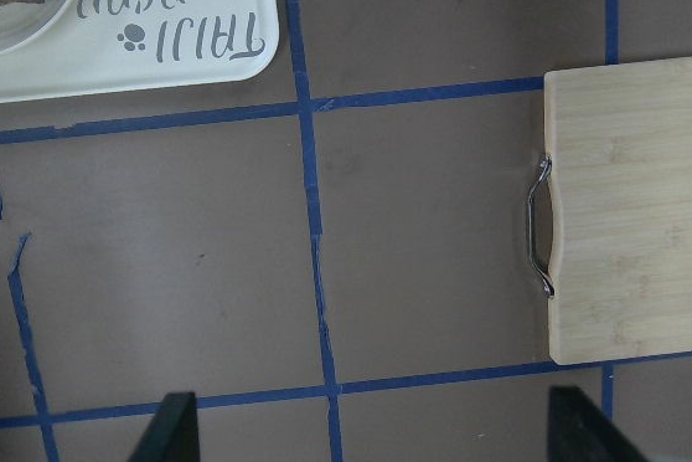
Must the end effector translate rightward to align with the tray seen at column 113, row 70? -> Nope.
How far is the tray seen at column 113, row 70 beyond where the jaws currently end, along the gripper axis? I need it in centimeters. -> I'd say 27.6 cm.
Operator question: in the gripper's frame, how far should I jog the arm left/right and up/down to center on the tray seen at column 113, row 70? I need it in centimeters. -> Shift 17.0 cm to the left and 12.4 cm up.
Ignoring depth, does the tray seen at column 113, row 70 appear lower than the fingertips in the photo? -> Nope.
